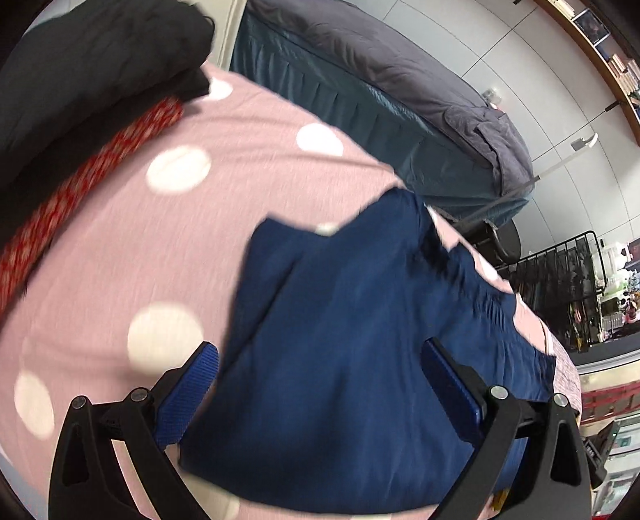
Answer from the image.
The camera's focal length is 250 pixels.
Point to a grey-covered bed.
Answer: column 382, row 81
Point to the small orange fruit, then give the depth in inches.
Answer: Not in the image.
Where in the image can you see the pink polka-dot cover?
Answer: column 157, row 247
